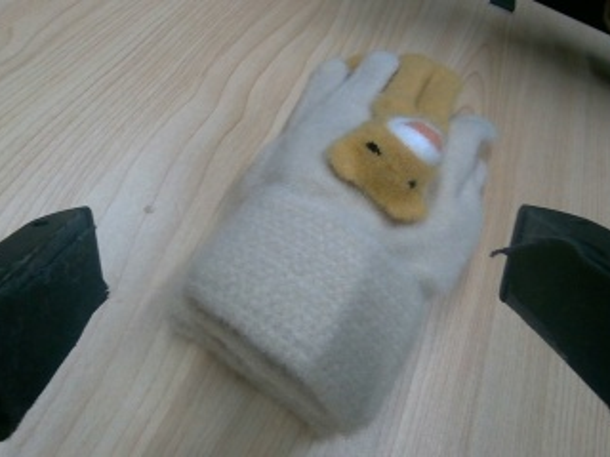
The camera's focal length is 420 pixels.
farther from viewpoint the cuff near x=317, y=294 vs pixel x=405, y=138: pixel x=405, y=138
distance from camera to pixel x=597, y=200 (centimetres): 24.8
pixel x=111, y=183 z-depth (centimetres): 17.1
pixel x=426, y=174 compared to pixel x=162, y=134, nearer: pixel x=426, y=174
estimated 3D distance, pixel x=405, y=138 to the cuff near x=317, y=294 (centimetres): 6.4
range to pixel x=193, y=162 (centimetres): 18.8
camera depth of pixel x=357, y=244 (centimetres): 13.5
